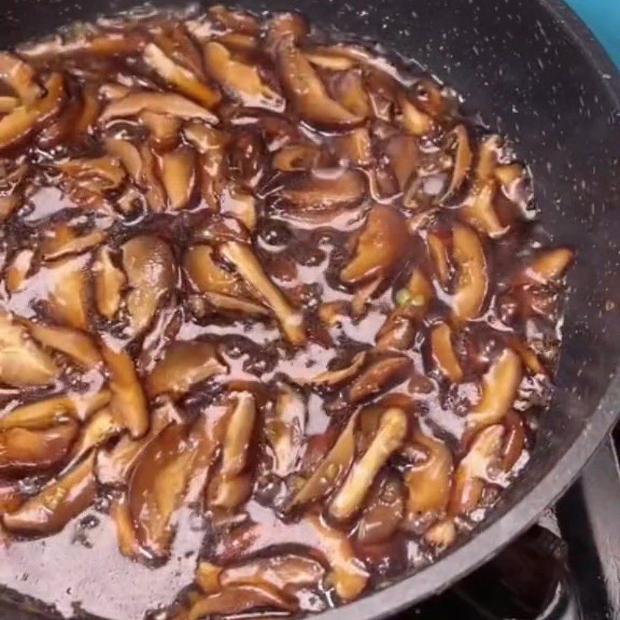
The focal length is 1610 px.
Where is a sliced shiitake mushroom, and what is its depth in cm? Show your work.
Location: (160, 487)
Endpoints: (147, 550), (173, 423)
Size in pixels = sqrt((173 - 147)**2 + (550 - 423)**2) = 130 px
Actual size ~ 4.7 cm
Distance from the camera = focal length * actual size / size in pixels = 1610 * 4.7 / 130 = 58.2 cm
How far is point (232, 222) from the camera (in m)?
0.649
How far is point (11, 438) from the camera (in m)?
0.592
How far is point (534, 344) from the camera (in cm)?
64.1
